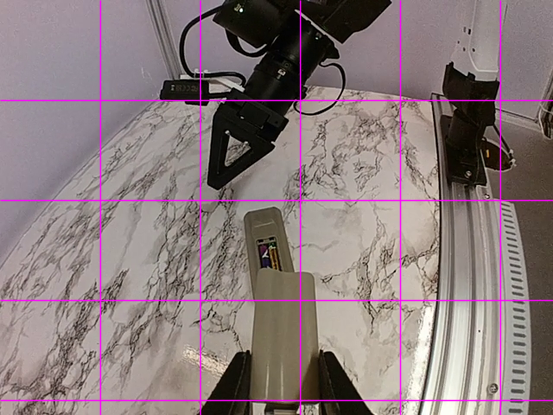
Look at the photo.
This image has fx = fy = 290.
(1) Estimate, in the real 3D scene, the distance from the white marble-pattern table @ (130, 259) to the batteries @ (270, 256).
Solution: 204 millimetres.
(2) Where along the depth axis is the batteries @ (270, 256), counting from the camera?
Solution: 325 millimetres.
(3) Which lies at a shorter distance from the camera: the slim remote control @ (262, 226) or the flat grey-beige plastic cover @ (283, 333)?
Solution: The flat grey-beige plastic cover.
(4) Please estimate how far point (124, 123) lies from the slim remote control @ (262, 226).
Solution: 554 millimetres.
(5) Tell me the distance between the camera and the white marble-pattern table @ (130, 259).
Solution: 367 millimetres.
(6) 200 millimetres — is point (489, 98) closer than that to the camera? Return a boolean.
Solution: False
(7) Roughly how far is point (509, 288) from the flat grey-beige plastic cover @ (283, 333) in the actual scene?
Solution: 329 millimetres.
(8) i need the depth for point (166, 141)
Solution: 559 millimetres.
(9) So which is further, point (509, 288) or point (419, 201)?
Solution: Point (419, 201).
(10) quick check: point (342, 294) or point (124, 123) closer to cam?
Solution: Point (342, 294).
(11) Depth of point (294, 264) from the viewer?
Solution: 339 millimetres.
